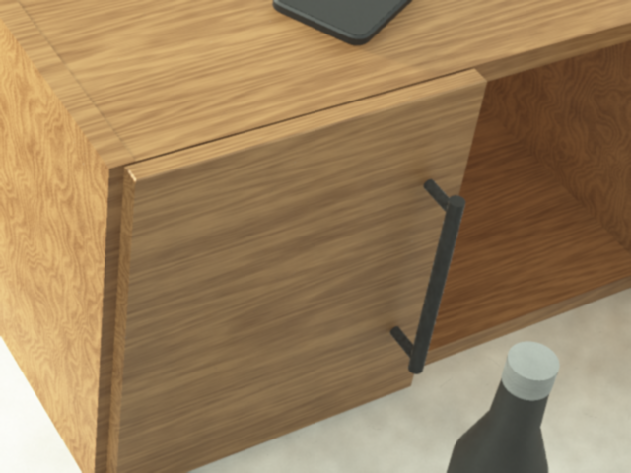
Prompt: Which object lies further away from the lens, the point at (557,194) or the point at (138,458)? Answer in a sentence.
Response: It would be the point at (557,194).

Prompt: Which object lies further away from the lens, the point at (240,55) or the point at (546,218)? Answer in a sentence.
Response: It would be the point at (546,218).

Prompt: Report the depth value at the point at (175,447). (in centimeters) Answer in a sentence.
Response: I'd say 108.1 centimeters.

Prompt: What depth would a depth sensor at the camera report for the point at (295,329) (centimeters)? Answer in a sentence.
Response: I'd say 106.4 centimeters.

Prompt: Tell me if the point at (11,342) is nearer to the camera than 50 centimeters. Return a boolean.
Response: false

